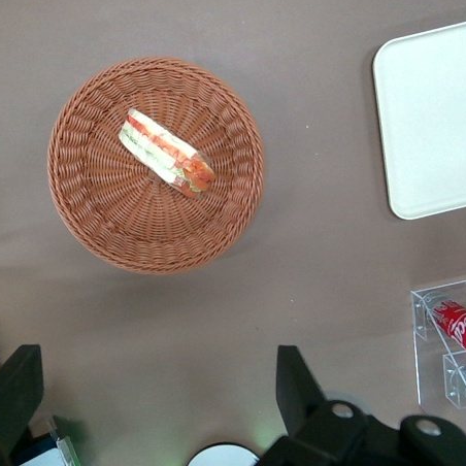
Measured at the fingertips, my distance to the sandwich is 34.4 centimetres.
